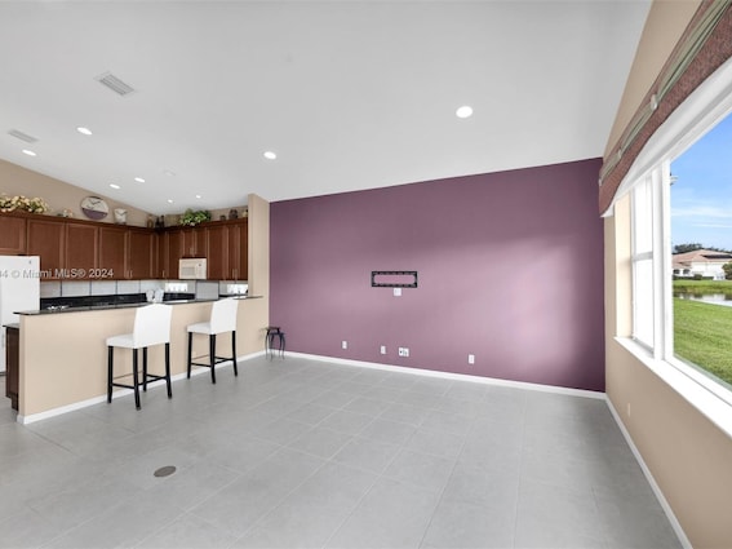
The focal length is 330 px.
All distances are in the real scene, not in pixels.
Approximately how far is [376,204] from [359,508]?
12.5ft

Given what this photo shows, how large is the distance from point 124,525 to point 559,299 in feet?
13.7

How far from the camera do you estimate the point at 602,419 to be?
309 centimetres

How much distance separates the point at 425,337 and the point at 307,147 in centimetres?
288

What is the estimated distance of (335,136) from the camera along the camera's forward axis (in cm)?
365

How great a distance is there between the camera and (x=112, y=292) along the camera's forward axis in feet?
20.5

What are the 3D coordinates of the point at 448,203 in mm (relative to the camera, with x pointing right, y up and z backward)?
(1096, 943, -4352)

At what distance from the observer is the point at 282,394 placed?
376cm

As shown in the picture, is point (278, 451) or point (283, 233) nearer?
point (278, 451)

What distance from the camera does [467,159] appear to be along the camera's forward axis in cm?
386

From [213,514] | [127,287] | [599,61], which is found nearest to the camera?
[213,514]

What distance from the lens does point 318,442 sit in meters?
2.68

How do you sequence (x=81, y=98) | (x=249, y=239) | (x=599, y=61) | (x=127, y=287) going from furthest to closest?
(x=127, y=287) > (x=249, y=239) > (x=81, y=98) > (x=599, y=61)

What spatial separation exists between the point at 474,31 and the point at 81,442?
4.36 m

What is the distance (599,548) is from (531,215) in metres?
3.17

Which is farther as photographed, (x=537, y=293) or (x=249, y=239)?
(x=249, y=239)

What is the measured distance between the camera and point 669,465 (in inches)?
73.7

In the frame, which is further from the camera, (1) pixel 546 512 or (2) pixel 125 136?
(2) pixel 125 136

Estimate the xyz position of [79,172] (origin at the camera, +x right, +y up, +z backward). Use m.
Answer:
(-4.56, 1.62, -5.13)

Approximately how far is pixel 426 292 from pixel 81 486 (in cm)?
376

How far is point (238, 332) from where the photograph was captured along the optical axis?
5144mm

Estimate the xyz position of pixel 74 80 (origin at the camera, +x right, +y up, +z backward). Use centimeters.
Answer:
(-274, 182, -302)

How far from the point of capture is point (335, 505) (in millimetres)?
1938
